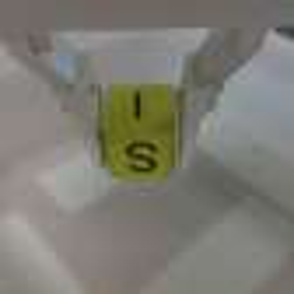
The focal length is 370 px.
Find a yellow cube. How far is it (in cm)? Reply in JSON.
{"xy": [138, 127], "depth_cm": 16.4}
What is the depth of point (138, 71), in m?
0.326
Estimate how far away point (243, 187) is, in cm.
29.8
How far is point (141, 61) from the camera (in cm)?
32.6
